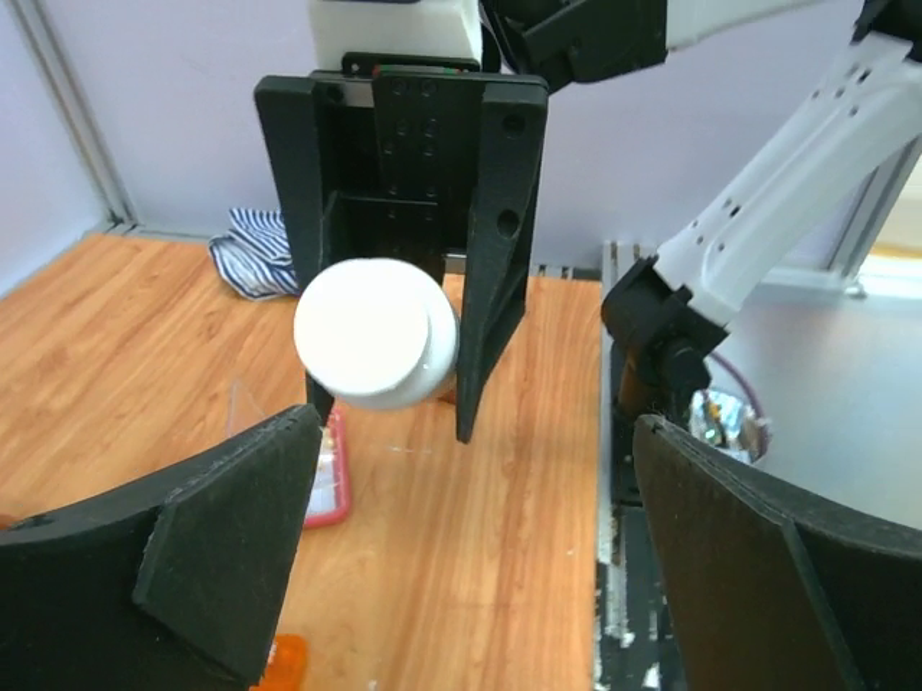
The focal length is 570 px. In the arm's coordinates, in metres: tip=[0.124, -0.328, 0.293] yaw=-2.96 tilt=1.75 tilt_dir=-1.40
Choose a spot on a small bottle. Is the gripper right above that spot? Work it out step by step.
Small bottle: pixel (376, 324)
Going straight down, the gripper lands: below the picture
Offset right in the picture ≈ -0.025 m
Offset up in the picture ≈ 0.024 m
Picture right, in the arm's axes = (cos(yaw), sin(yaw)) = (cos(-2.96), sin(-2.96)) = (-0.984, -0.181)
Picture up, in the arm's axes = (-sin(yaw), cos(yaw)) = (0.181, -0.984)
Move = offset right × picture right + offset up × picture up = -0.025 × (-0.984, -0.181) + 0.024 × (0.181, -0.984) = (0.029, -0.019) m
Target = tip + move = (0.124, -0.328) + (0.029, -0.019) = (0.153, -0.347) m
Length of the move = √(0.029² + (-0.019)²) = 0.035 m
Lined up (within 0.02 m)? 0.035 ≥ 0.02, so no
